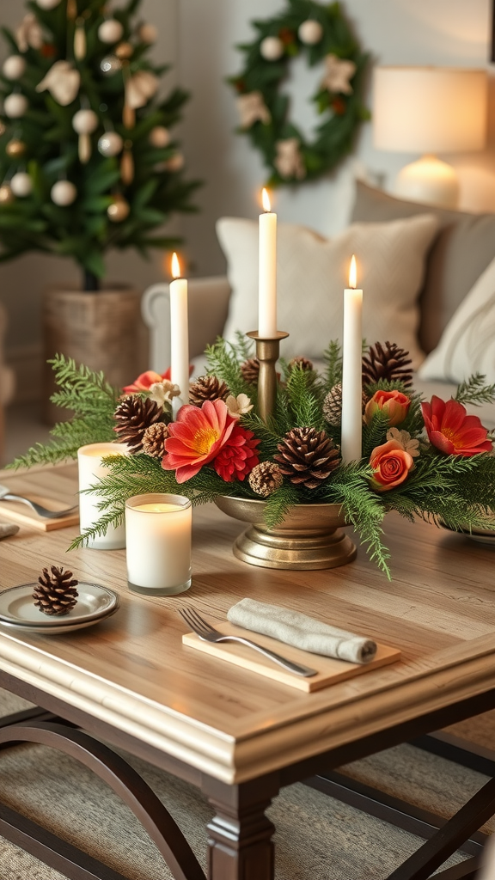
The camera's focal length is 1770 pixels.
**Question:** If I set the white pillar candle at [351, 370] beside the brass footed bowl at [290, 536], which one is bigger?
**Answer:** The white pillar candle

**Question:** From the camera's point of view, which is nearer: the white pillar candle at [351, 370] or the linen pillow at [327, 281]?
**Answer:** The white pillar candle

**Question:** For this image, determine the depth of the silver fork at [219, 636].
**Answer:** ~7 feet

